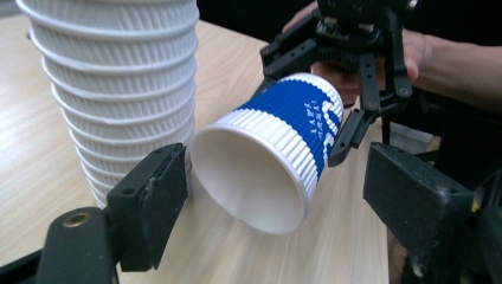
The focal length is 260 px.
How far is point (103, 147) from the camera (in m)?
0.14
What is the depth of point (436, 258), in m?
0.06
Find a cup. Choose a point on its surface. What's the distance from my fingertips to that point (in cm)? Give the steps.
Where the fingertips would meet: at (274, 156), depth ≈ 11.2 cm
Cup: at (284, 128), depth ≈ 12.6 cm
Ahead = object depth − fingertip depth = 12.6 − 11.2 = 1.4 cm
Right of the fingertips ≈ 0.6 cm
Down from the fingertips ≈ -1.3 cm
Distance = √(ahead² + right² + down²) = √(1.4² + 0.6² + (-1.3)²) = 2.0 cm
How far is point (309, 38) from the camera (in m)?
0.22
